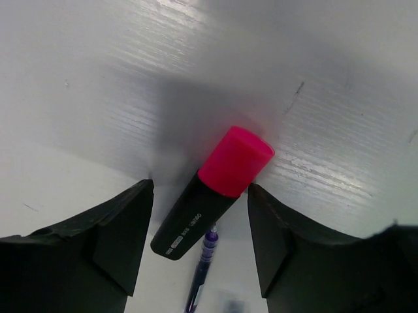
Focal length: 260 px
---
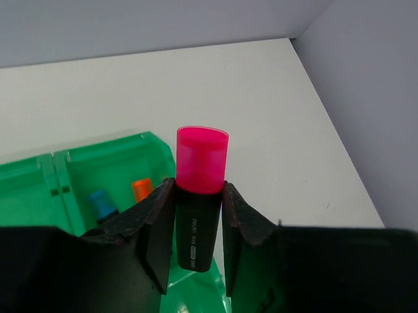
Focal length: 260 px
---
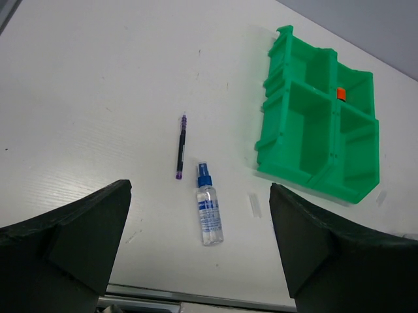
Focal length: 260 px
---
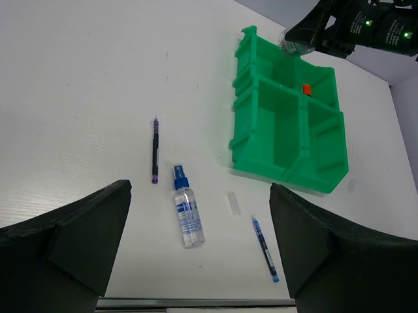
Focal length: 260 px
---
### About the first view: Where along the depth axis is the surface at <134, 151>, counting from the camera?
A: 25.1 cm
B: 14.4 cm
B

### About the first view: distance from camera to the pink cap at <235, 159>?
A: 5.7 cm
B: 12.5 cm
B

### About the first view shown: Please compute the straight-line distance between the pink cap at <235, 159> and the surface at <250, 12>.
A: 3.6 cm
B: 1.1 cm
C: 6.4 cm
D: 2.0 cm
C

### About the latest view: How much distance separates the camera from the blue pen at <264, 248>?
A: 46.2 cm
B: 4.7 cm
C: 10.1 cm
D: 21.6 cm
A

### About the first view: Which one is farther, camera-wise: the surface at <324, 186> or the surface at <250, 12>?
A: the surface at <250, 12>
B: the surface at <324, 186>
B

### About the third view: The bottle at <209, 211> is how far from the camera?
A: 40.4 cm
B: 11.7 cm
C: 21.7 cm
A

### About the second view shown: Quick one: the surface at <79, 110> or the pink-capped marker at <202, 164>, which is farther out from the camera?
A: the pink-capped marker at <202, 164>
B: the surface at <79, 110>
B

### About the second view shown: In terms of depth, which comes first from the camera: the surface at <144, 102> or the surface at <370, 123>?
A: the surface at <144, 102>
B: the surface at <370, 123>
A

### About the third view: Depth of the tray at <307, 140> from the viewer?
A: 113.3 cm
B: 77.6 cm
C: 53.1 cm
C

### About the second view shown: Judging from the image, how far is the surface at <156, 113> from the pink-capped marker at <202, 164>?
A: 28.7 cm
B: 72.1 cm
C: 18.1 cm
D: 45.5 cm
A

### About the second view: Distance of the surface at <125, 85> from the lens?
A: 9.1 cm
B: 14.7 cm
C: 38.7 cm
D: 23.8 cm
C

